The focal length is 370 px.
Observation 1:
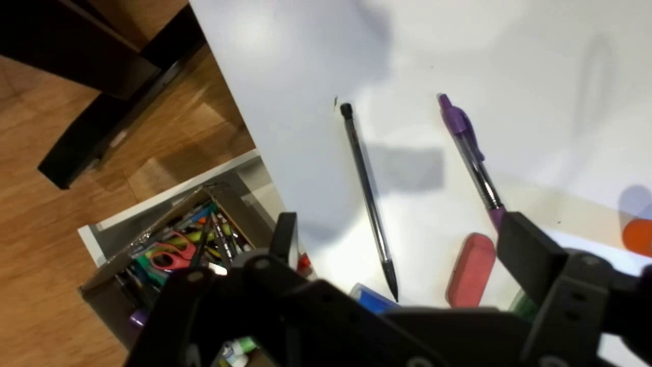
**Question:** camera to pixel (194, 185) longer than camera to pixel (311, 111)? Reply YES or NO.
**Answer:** YES.

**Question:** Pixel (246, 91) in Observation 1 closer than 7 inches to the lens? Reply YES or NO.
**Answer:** NO.

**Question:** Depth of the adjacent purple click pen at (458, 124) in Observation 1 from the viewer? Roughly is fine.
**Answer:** 10 inches.

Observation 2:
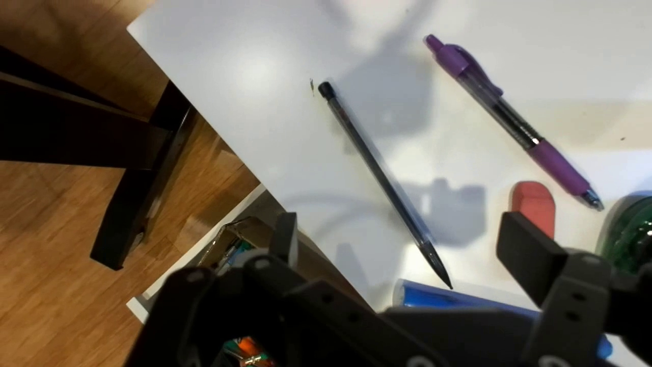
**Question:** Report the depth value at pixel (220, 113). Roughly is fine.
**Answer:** 9 inches.

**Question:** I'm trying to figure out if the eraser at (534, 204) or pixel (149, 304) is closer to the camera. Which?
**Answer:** The eraser at (534, 204).

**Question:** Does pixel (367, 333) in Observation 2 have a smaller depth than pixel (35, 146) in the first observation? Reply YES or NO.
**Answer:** YES.

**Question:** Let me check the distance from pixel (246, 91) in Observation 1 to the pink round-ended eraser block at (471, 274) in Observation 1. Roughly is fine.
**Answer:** 8 inches.

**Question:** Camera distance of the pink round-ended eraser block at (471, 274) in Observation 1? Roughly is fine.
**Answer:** 11 inches.

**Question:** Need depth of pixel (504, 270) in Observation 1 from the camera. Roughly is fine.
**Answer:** 11 inches.

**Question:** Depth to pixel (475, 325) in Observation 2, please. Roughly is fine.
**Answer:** 4 inches.

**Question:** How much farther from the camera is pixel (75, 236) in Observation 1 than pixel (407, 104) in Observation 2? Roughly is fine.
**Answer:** 31 inches.

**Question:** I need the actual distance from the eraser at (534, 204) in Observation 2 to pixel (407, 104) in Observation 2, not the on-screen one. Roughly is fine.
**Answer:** 4 inches.

